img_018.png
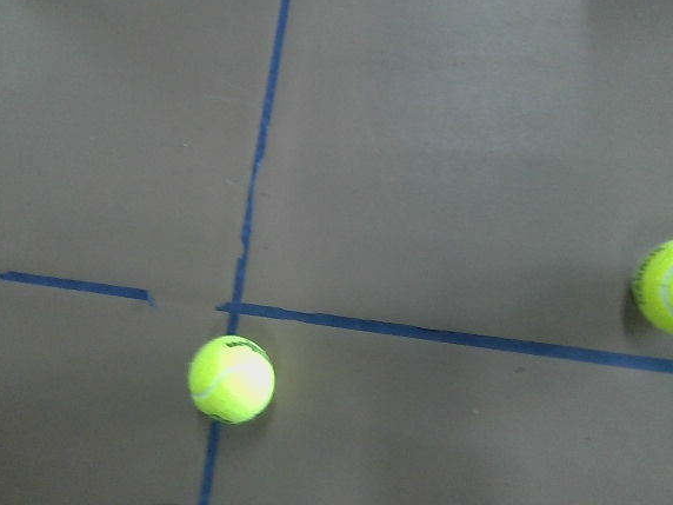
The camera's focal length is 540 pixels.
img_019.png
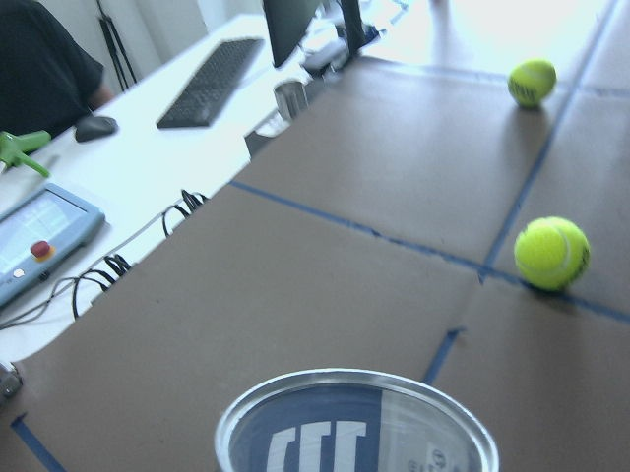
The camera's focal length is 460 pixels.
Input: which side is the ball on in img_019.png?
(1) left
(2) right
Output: 2
